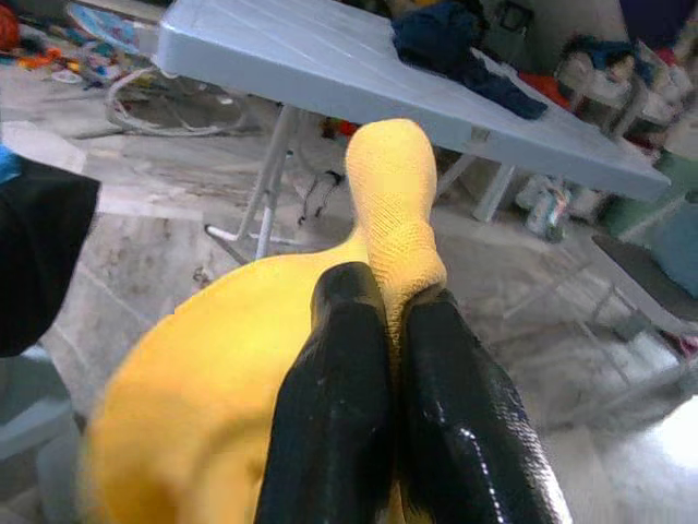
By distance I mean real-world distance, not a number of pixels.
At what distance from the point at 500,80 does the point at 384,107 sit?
303 millimetres

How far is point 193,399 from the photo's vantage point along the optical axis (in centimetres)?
9.9

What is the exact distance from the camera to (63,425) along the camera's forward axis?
0.552 meters

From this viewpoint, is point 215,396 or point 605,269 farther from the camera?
point 605,269

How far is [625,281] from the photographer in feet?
3.622

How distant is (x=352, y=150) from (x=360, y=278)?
0.042 metres

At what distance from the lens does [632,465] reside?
1.128 metres

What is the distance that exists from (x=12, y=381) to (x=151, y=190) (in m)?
0.909

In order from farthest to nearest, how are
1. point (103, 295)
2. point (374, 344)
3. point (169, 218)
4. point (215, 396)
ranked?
point (169, 218) > point (103, 295) > point (215, 396) > point (374, 344)

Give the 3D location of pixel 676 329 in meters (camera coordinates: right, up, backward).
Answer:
(0.748, -0.155, -1.020)

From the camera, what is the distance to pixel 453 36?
68.1 cm

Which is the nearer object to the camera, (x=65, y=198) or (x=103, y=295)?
(x=65, y=198)

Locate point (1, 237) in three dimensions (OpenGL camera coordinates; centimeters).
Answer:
(-27.9, 1.9, -35.0)

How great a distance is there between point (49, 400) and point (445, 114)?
59.8 cm

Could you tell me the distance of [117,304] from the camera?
0.994 meters

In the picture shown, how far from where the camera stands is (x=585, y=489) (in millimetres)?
1021

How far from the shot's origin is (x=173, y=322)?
4.54 inches
